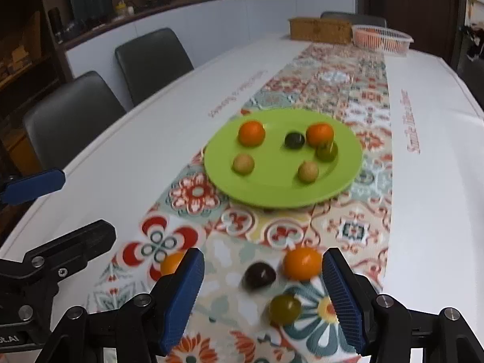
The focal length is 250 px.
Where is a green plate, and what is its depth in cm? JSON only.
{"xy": [260, 190], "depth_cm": 29.0}
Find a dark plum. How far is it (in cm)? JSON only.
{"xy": [259, 276], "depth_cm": 20.7}
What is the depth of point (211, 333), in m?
0.188
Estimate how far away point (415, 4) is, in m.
1.411
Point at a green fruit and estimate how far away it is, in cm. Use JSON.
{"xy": [285, 308], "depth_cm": 18.1}
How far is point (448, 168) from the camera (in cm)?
30.7
